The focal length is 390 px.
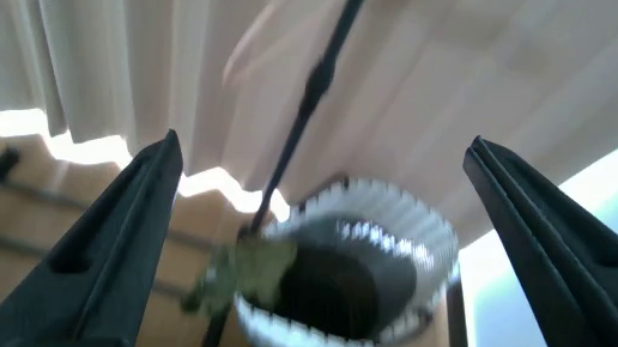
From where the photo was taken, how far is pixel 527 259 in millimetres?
145

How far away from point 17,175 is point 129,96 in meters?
0.418

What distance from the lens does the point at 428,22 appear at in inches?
32.95

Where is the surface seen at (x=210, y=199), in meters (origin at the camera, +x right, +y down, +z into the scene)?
(-0.322, 0.084, 1.268)

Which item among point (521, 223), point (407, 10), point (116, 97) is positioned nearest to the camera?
point (521, 223)

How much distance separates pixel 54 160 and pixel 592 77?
1439 mm

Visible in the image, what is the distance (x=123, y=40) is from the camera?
92.5 cm

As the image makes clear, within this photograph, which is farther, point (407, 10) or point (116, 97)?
point (116, 97)

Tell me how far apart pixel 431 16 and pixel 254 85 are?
18.23 inches

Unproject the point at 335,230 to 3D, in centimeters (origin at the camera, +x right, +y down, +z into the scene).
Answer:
(7.6, 16.2, 111.9)

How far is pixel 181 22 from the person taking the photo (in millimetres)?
885

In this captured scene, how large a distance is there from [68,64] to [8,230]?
48.1cm

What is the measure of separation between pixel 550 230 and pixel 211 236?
3.739 ft

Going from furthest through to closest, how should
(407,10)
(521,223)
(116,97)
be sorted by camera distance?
1. (116,97)
2. (407,10)
3. (521,223)

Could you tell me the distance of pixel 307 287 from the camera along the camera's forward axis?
113.8 centimetres

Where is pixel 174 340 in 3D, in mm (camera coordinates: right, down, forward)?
(-350, 434, 1008)

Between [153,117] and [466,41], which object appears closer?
[466,41]

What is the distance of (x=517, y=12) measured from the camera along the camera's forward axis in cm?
78.1

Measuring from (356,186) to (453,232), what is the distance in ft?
0.833

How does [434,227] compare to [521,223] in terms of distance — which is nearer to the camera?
[521,223]

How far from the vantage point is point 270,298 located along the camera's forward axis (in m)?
0.784

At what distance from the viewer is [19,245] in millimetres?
1015

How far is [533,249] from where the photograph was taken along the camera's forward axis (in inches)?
5.56
